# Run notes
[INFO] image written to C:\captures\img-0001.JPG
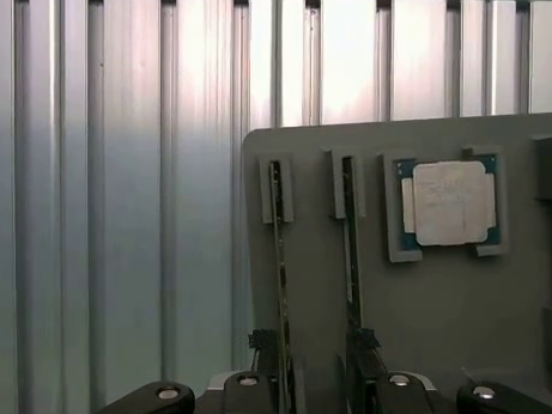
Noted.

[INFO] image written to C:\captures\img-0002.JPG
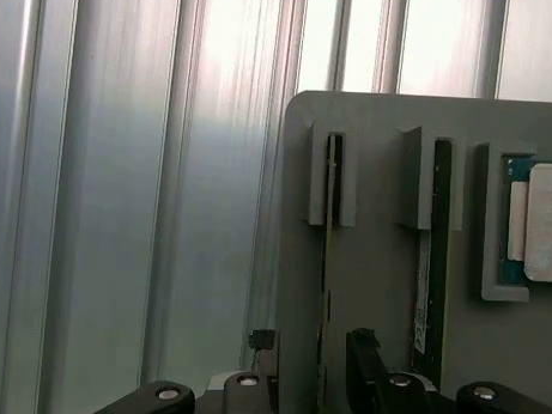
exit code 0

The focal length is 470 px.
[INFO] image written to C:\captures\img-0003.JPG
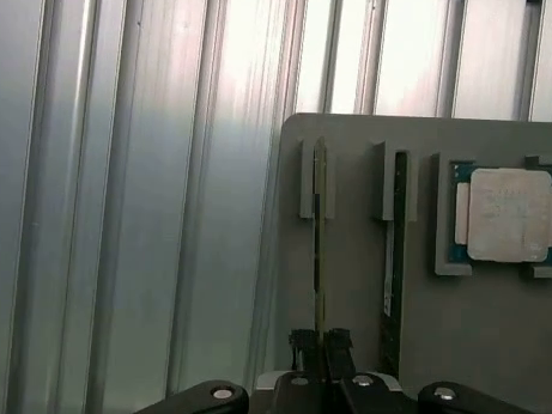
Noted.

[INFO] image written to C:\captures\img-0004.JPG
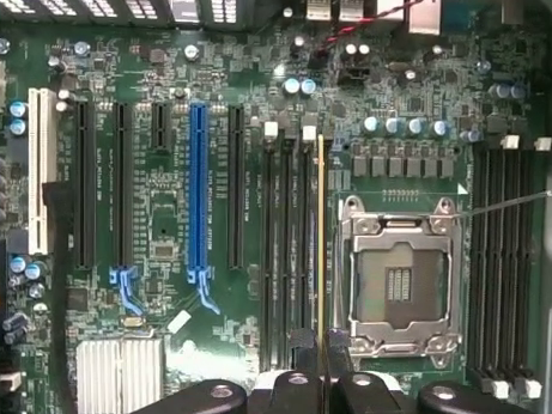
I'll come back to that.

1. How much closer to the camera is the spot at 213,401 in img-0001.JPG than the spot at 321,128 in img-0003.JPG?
12.5 centimeters
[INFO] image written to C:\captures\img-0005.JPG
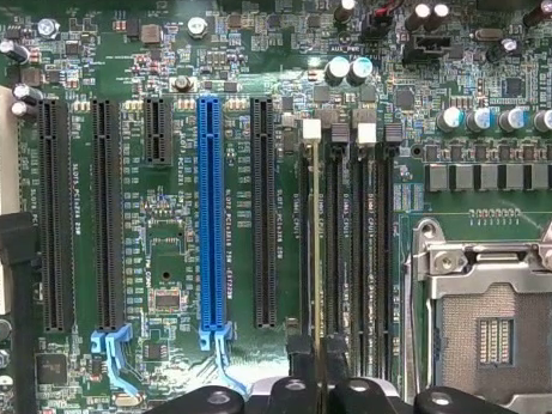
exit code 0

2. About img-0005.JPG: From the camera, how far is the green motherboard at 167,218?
approximately 19.1 centimeters
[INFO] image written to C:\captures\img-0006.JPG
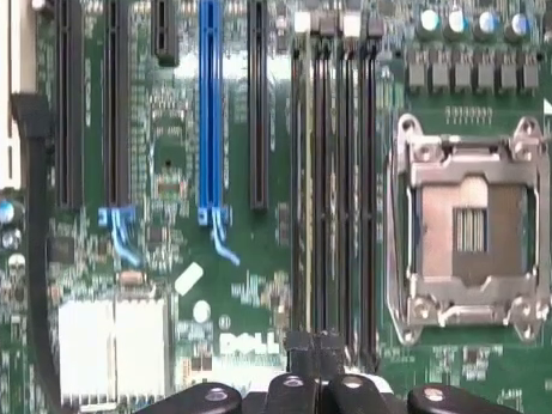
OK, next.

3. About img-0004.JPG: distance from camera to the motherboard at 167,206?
approximately 26.4 centimeters
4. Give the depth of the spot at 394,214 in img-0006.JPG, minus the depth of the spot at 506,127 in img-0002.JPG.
3.3 centimeters
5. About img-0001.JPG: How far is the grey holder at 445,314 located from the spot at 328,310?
approximately 6.5 centimeters
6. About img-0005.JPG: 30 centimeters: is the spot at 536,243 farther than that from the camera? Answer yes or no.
no
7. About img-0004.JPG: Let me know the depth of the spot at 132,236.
approximately 26.2 centimeters
